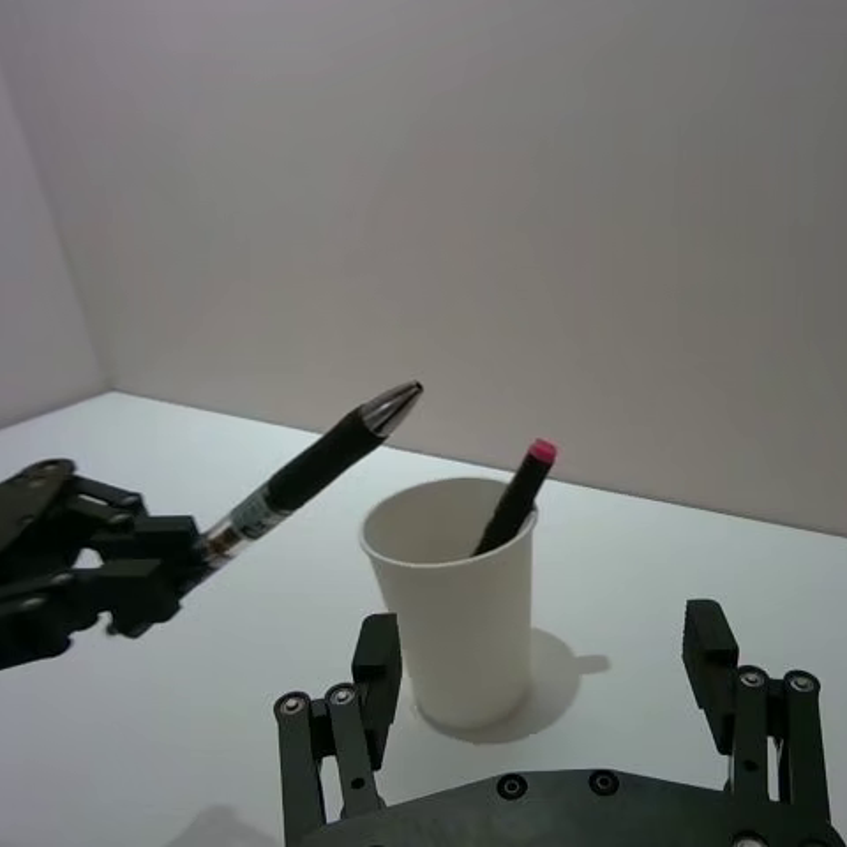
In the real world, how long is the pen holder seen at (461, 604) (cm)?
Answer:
13.0cm
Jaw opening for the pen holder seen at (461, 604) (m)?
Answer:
0.070m
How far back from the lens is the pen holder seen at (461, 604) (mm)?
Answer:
321mm
